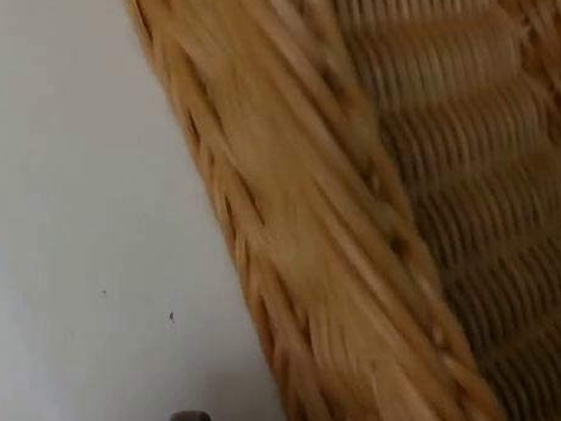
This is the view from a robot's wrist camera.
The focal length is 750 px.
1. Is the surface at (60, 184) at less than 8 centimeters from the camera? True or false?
false
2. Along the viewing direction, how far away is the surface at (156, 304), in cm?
It's 17.6 centimeters away.
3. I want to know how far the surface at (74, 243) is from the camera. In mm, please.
Around 168 millimeters.
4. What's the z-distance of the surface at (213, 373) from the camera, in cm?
The camera is 17.9 centimeters from the surface at (213, 373).
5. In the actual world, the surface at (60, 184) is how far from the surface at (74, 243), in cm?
1.4 centimeters or so.
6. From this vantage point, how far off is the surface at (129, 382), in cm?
The camera is 16.5 centimeters from the surface at (129, 382).
